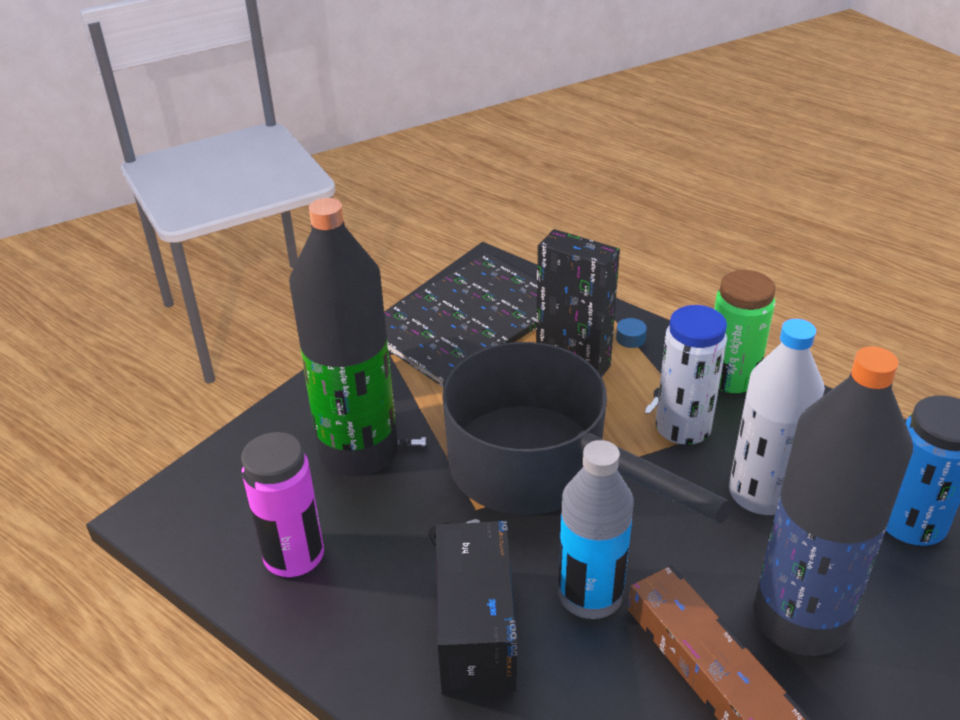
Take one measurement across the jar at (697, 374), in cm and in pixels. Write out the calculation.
Actual size ≈ 5.9 cm
Edge pixels: (662, 370), (719, 378)
Size in pixels = √((719 − 662)² + (378 − 370)²) = 58 px
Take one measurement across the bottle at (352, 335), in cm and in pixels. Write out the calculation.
Actual size ≈ 8.4 cm
Edge pixels: (300, 344), (385, 330)
Size in pixels = √((385 − 300)² + (344 − 330)²) = 86 px
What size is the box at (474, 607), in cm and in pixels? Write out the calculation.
Actual size ≈ 14.9 cm
Edge pixels: (471, 523), (479, 692)
Size in pixels = √((479 − 471)² + (692 − 523)²) = 169 px
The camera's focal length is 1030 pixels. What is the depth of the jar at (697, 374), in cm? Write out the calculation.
Distance from the camera = focal length × actual size ÷ size in pixels = 1030 × 5.9 ÷ 58 = 104.8 cm
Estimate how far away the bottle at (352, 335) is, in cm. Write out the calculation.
Distance from the camera = focal length × actual size ÷ size in pixels = 1030 × 8.4 ÷ 86 = 100.6 cm
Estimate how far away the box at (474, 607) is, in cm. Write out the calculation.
Distance from the camera = focal length × actual size ÷ size in pixels = 1030 × 14.9 ÷ 169 = 90.8 cm
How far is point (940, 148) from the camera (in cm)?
351.8
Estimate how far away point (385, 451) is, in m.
1.104
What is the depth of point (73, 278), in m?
3.028
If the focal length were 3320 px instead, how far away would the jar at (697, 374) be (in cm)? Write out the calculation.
Distance from the camera = focal length × actual size ÷ size in pixels = 3320 × 5.9 ÷ 58 = 337.7 cm
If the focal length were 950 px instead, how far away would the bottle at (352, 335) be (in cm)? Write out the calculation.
Distance from the camera = focal length × actual size ÷ size in pixels = 950 × 8.4 ÷ 86 = 92.8 cm
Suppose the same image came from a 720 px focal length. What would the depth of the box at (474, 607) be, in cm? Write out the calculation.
Distance from the camera = focal length × actual size ÷ size in pixels = 720 × 14.9 ÷ 169 = 63.5 cm
